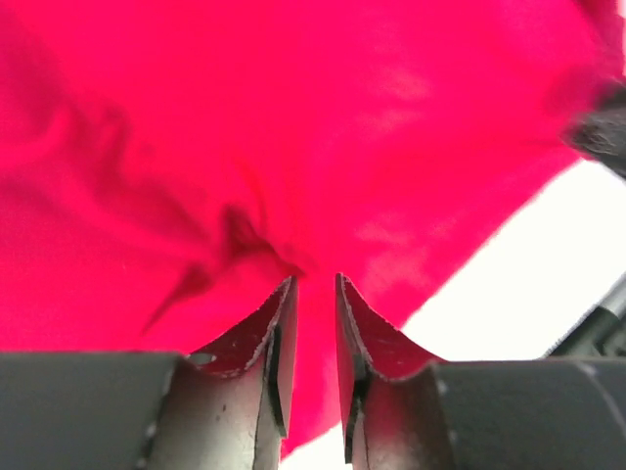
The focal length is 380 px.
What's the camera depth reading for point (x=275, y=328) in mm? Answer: Depth: 91 mm.
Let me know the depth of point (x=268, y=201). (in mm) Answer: About 154 mm.
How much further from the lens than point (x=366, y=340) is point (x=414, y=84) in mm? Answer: Around 81 mm deeper.
